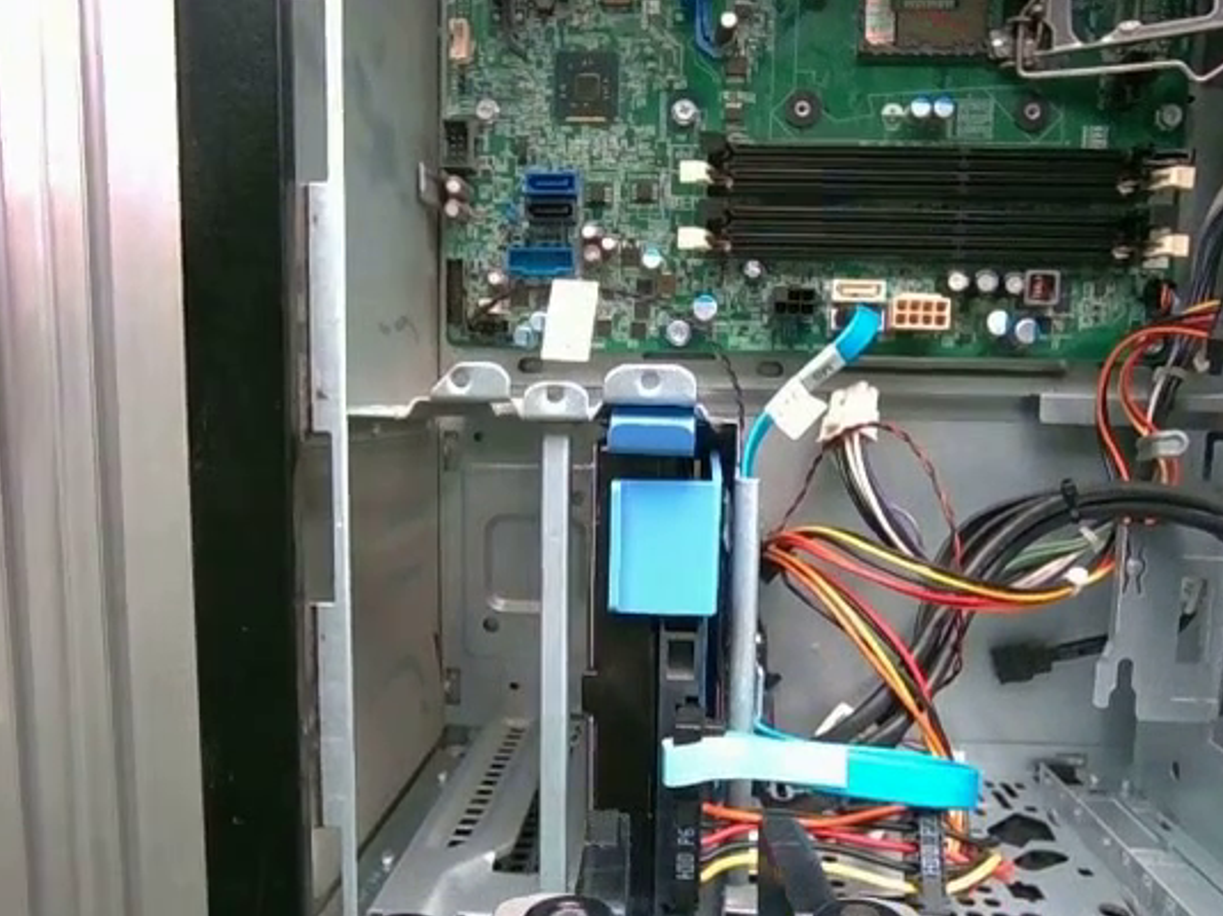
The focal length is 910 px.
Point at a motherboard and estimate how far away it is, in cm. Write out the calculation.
Location: (763, 140)
Opposite edges: (446, 142), (1183, 154)
Apparent size = √((1183 − 446)² + (154 − 142)²) = 737 px
Real size ≈ 23.5 cm
Depth = focal length × real size ÷ apparent size = 910 × 23.5 ÷ 737 = 29.0 cm
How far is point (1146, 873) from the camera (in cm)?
24.6
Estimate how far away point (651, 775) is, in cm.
18.3
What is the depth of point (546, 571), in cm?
17.9
